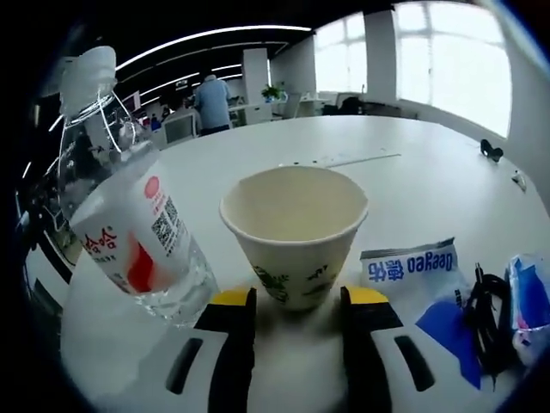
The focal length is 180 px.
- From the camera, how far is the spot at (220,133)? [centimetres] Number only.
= 67.0
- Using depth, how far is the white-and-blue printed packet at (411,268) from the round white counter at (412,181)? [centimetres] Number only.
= 20.9
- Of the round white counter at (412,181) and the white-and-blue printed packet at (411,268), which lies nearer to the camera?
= white-and-blue printed packet
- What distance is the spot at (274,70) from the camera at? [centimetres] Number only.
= 498.5
